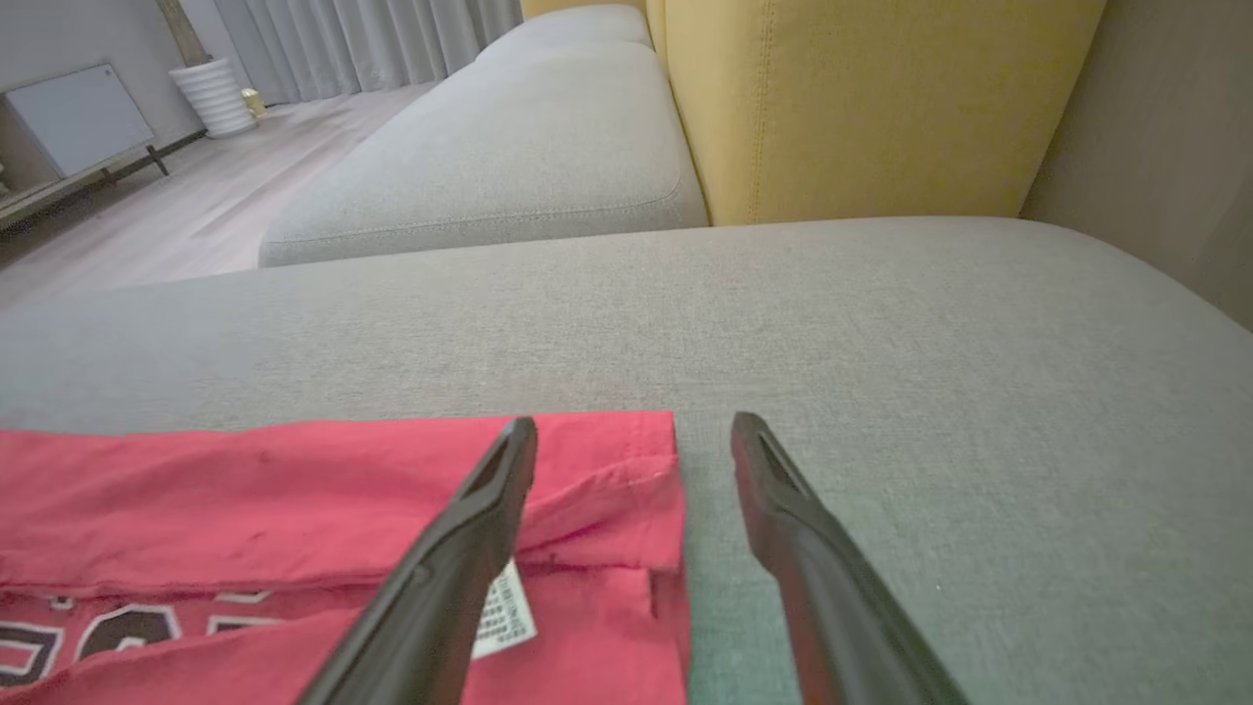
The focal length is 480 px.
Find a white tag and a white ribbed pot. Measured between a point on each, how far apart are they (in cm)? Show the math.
White tag: at (506, 625), depth ≈ 14.6 cm
White ribbed pot: at (207, 81), depth ≈ 254.9 cm
Difference in the image plane ≈ 291.4 cm
Depth difference = 254.9 − 14.6 = 240.3 cm
Total distance = √(difference in the image plane² + depth difference²) = √(291.4² + 240.3²) = 377.7 cm
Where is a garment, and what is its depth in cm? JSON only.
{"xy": [271, 515], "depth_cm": 18.0}
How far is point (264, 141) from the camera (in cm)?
247.8
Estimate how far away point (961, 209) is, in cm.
47.4
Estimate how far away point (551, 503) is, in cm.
15.6
